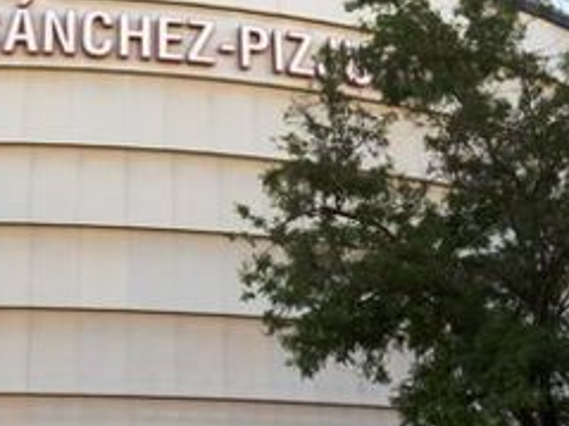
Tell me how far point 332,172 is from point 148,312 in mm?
15311

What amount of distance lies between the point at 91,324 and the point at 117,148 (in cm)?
505

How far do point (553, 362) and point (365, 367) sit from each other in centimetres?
318

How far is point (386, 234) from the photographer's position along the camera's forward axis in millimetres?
17793

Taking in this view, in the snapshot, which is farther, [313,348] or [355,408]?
[355,408]

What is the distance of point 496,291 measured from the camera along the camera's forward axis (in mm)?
17191

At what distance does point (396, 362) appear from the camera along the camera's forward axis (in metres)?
34.0

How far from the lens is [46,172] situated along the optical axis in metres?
32.4

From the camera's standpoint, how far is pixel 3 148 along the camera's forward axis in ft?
106

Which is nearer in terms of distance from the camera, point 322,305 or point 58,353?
point 322,305

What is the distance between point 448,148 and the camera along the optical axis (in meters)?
18.0

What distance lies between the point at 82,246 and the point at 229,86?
6.50m

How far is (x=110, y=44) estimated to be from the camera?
33760mm

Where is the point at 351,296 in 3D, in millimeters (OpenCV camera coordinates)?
(925, 1175, 16781)

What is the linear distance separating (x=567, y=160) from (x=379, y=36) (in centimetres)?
330

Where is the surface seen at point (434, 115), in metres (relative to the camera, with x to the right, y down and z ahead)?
(2.23, -1.46, 18.22)

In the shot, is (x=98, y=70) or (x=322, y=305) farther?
(x=98, y=70)

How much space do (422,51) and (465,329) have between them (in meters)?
4.18

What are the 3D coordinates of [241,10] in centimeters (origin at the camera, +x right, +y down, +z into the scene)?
(-130, -598, 3534)

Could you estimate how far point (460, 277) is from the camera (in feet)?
55.3

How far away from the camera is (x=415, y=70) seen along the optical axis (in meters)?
18.1
